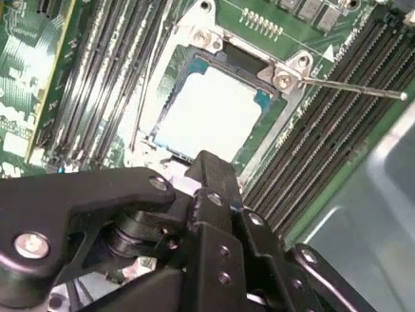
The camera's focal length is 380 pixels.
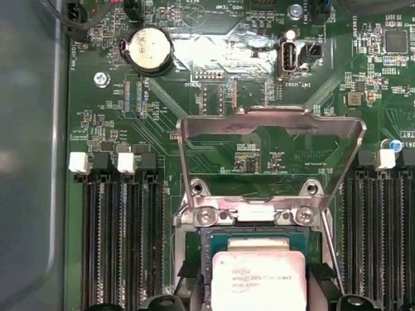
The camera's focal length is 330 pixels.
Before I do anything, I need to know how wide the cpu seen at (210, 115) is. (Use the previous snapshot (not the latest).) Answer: Around 4.5 centimetres, I'd say.
